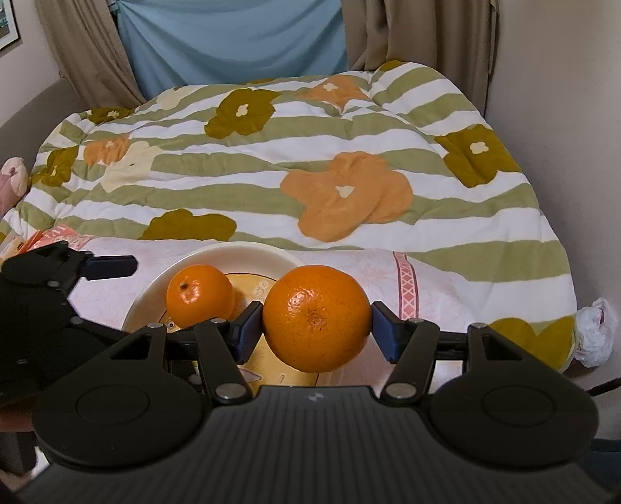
The distance from the camera to pixel (197, 258) is 10.3in.
The range from the camera to pixel (288, 61) is 46.7in.
Seen from the camera, pixel (213, 53) lies at a depth of 45.5in.
Pixel (252, 78) is at a depth of 49.4in.
Measured in 3D, the distance from pixel (156, 69) to pixel (292, 325) is 65.8in.
Taking depth into account, pixel (213, 53) and pixel (197, 258) are 53.0in apart.
The segment joining pixel (288, 61) and pixel (93, 73) has a length of 42.5in.
